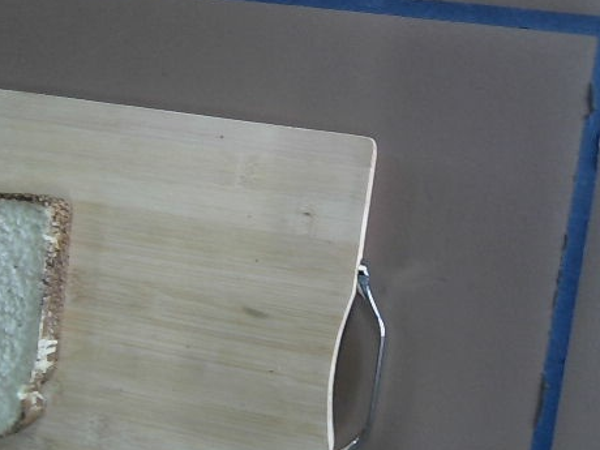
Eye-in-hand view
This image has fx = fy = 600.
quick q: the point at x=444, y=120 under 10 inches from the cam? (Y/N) N
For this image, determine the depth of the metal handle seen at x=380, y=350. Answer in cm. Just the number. 31.9
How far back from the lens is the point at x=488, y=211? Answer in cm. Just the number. 31.3
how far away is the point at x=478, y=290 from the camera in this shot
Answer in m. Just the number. 0.312
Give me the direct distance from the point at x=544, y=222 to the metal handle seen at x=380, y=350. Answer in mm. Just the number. 109
